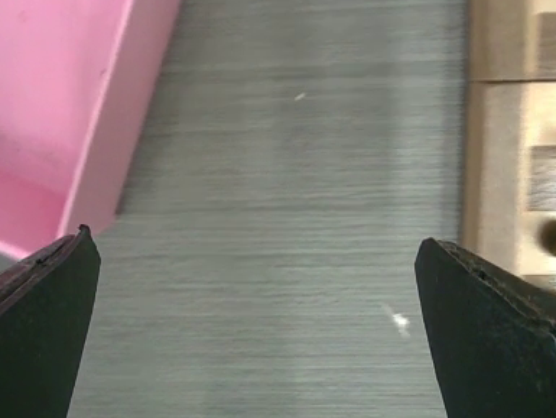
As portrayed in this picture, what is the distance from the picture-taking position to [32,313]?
10.6 centimetres

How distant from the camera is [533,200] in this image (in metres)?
0.251

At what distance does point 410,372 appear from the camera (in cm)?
30.3

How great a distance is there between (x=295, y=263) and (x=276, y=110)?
0.079 meters

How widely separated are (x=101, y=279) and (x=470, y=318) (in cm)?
23.4

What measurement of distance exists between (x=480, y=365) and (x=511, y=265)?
0.539ft

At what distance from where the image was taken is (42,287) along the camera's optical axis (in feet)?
0.363

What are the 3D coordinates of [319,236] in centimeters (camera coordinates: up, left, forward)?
(-1.4, -2.1, 29.0)

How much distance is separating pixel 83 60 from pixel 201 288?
0.430 feet

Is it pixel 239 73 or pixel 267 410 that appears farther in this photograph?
pixel 267 410

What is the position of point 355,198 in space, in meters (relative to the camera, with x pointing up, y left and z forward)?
(0.005, -0.039, 0.284)

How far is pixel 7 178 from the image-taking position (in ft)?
0.932

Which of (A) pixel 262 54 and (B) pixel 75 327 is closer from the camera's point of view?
(B) pixel 75 327

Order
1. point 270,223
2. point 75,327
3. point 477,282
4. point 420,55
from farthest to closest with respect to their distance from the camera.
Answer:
1. point 270,223
2. point 420,55
3. point 75,327
4. point 477,282

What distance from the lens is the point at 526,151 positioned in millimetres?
246

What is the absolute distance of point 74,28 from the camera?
273 mm

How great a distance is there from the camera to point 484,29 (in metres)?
0.239

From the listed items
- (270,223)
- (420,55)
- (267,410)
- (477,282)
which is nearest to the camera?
(477,282)

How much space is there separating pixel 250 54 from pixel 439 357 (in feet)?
0.602

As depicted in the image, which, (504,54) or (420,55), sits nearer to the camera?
(504,54)

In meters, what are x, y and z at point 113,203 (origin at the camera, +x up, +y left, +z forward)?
(0.003, 0.082, 0.283)

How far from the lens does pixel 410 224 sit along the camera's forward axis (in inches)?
11.21

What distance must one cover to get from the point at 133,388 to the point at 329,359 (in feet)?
0.363
